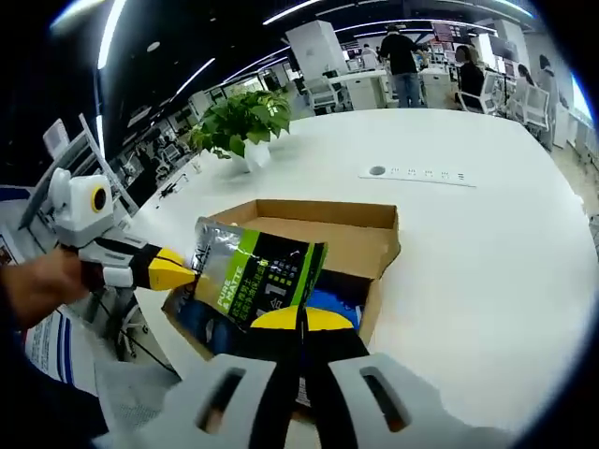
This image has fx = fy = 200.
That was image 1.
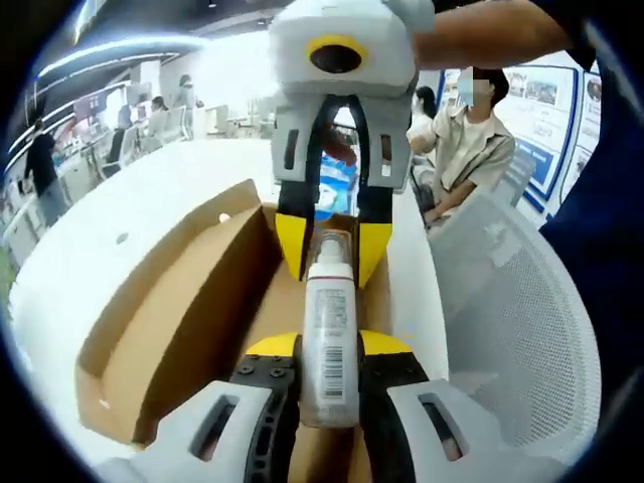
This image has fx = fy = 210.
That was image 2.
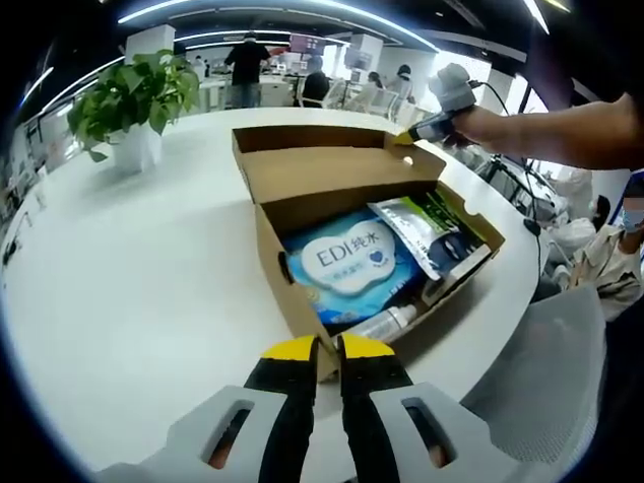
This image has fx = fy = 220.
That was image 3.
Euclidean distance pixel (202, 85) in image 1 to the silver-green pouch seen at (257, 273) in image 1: 7.25 m
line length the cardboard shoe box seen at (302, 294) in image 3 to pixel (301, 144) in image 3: 0.26 m
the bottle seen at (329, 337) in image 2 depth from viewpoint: 0.09 m
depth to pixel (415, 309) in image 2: 0.27 m
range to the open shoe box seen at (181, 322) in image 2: 0.12 m
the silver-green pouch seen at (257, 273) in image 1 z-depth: 0.14 m
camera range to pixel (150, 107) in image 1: 4.17 m
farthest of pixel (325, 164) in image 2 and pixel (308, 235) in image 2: pixel (325, 164) in image 2
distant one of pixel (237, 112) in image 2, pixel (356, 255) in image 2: pixel (237, 112) in image 2
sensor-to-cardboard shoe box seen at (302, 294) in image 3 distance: 0.13 m
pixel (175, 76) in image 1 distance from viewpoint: 3.63 m
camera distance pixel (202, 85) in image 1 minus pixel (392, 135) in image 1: 4.24 m
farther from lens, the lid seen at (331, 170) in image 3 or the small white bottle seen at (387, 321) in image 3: the lid
